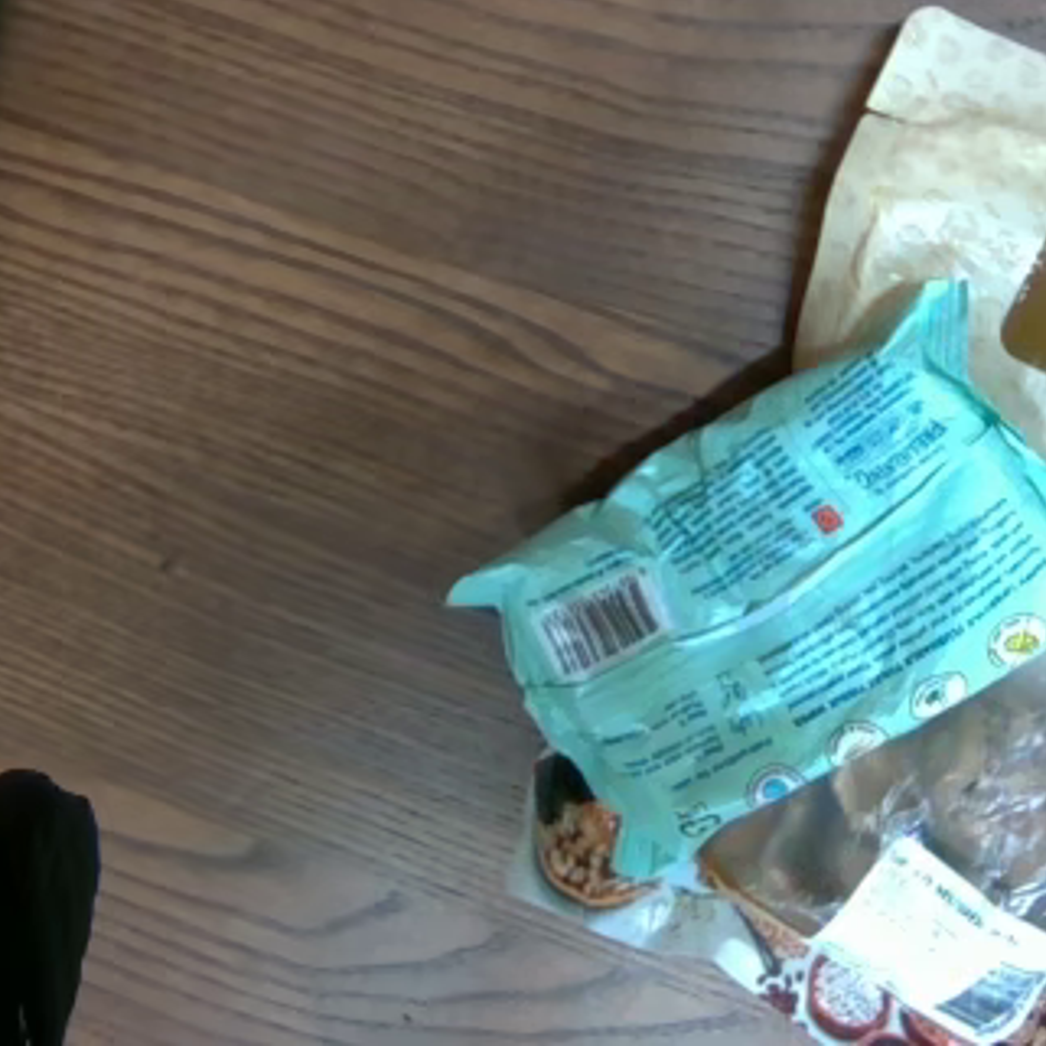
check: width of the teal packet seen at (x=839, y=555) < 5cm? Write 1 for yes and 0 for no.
0
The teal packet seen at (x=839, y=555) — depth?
About 21.5cm
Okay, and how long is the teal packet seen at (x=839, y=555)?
About 11.5cm
